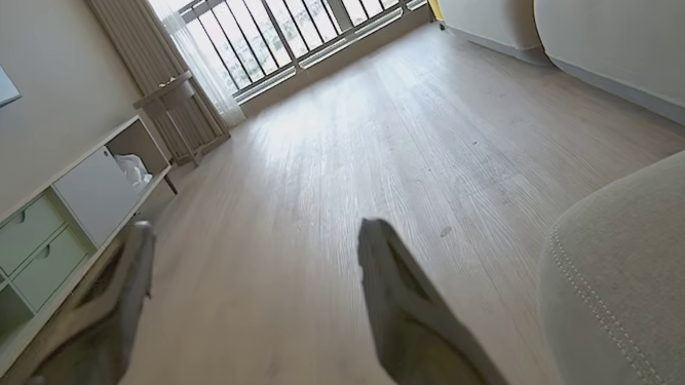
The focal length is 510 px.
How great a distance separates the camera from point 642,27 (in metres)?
1.01

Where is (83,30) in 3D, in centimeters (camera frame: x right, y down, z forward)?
(-165.6, -104.3, 301.3)

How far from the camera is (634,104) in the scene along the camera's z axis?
4.100 feet

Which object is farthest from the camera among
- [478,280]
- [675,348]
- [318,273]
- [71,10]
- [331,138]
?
[71,10]

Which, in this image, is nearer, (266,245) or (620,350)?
(620,350)

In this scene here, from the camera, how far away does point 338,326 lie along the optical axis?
43.28 inches

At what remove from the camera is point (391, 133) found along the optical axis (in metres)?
1.90

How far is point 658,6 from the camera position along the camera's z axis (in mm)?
943

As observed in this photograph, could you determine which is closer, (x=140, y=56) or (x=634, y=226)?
(x=634, y=226)

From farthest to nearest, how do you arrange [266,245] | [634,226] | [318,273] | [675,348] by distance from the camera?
[266,245] > [318,273] > [634,226] > [675,348]

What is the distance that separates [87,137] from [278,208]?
1.44 m

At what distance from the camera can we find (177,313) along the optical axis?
1.49 m

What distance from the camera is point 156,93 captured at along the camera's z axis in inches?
118.56

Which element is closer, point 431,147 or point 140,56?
point 431,147

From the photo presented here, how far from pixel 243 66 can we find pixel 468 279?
2939mm

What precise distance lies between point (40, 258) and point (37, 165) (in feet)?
2.60

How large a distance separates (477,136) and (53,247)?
4.667ft

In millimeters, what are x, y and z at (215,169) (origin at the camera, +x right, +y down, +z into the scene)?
(-693, -119, 2739)

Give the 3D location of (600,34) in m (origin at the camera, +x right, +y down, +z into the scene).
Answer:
(0.555, -0.347, 1.194)

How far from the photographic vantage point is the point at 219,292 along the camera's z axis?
148.3cm

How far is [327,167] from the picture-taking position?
1.94 meters

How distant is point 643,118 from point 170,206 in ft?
6.65

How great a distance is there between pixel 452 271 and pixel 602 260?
2.133ft
